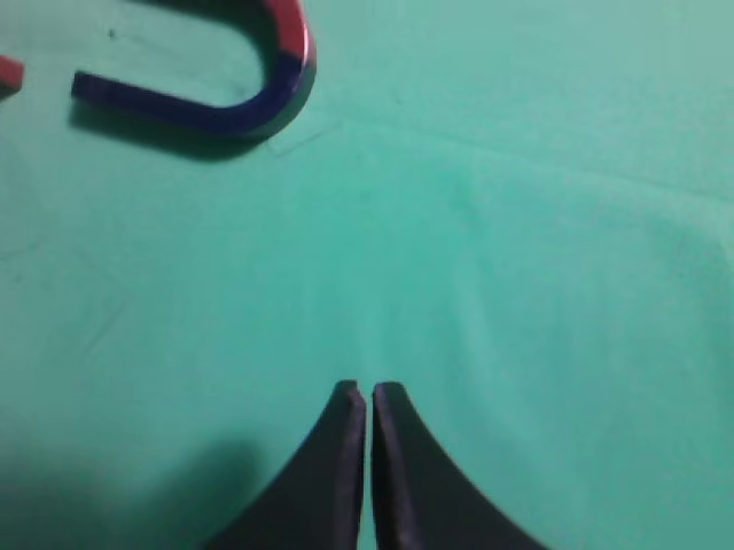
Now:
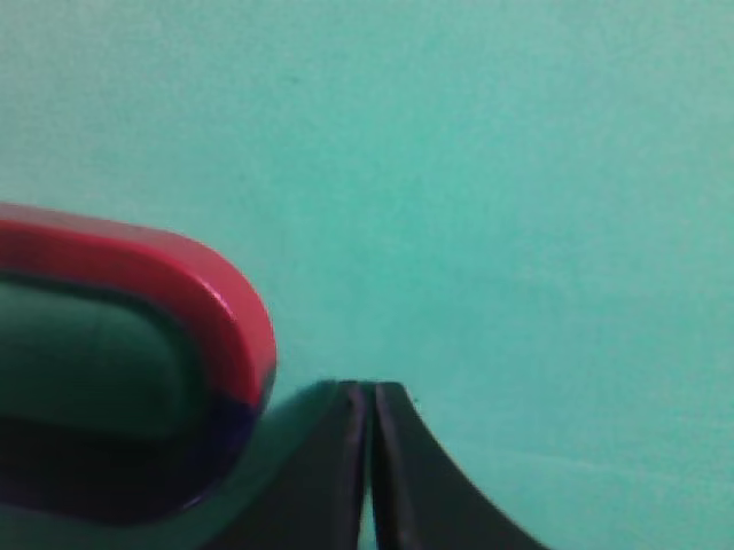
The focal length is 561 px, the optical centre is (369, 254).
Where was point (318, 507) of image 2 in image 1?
on the gripper
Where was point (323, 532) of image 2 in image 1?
on the gripper
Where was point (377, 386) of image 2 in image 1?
on the gripper
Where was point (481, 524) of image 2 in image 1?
on the gripper
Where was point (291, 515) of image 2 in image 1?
on the gripper
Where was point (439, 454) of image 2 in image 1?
on the gripper
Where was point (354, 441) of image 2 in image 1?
on the gripper
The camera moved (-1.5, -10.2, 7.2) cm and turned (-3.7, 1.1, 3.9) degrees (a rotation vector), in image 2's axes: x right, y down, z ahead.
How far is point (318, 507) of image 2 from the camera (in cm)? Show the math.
In image 1: it moves with the camera, so can't triangulate
Depth by eye ≈ 7.1 cm
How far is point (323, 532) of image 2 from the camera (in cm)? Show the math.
In image 1: it moves with the camera, so can't triangulate
Depth by eye ≈ 6.5 cm
